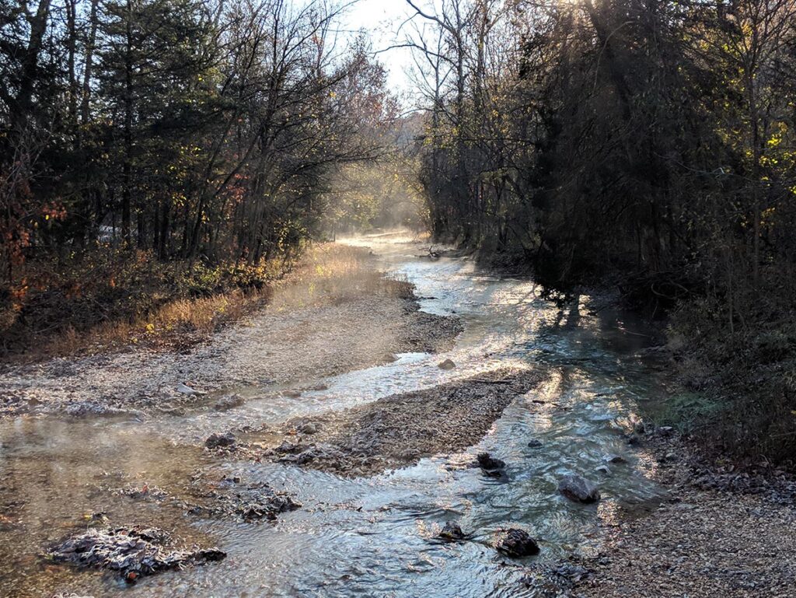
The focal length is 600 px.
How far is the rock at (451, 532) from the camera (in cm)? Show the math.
Edges: (437, 535), (465, 535)
True span ≈ 24.7 cm
Span in the image = 465 − 437 = 28 px
Distance from the camera = focal length × true span / span in the image = 600 × 24.7 / 28 = 529.3 cm
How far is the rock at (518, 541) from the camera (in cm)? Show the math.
Edges: (496, 547), (539, 547)
True span ≈ 36.4 cm
Span in the image = 539 − 496 = 43 px
Distance from the camera = focal length × true span / span in the image = 600 × 36.4 / 43 = 507.9 cm
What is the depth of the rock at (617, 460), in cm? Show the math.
Edges: (605, 461), (627, 461)
True span ≈ 26.2 cm
Span in the image = 627 − 605 = 22 px
Distance from the camera = focal length × true span / span in the image = 600 × 26.2 / 22 = 714.5 cm
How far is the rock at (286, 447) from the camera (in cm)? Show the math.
Edges: (274, 449), (301, 449)
True span ≈ 33.7 cm
Span in the image = 301 − 274 = 27 px
Distance from the camera = focal length × true span / span in the image = 600 × 33.7 / 27 = 748.9 cm
